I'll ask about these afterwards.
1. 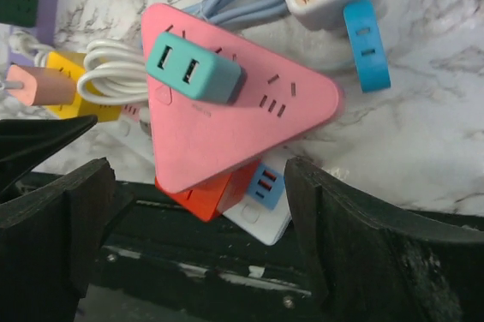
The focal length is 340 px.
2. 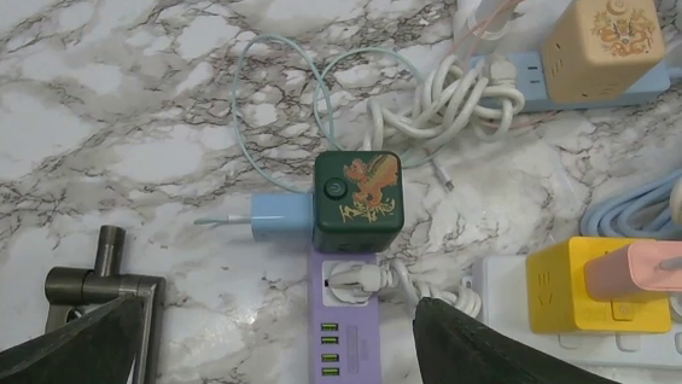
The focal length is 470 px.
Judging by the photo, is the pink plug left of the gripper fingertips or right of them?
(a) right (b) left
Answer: (a) right
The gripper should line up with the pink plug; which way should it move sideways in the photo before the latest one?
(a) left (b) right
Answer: (a) left
